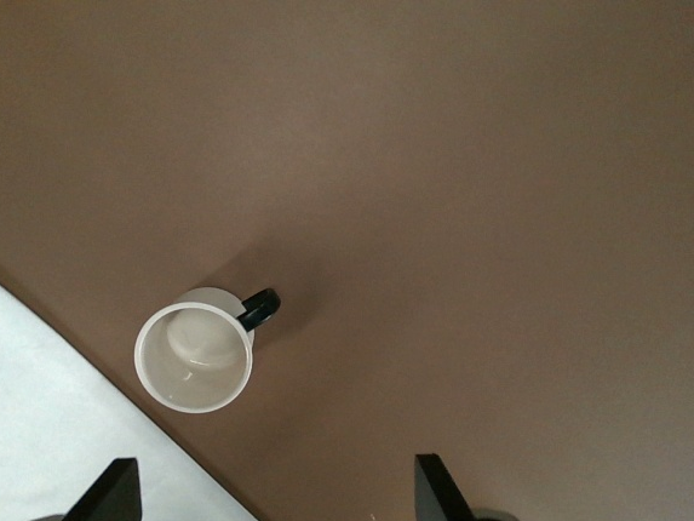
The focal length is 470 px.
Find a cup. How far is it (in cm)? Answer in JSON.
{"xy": [194, 345], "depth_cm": 46.8}
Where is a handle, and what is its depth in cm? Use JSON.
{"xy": [262, 305], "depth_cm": 40.8}
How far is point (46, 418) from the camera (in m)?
0.473
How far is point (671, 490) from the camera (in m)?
0.534
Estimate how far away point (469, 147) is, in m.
0.438
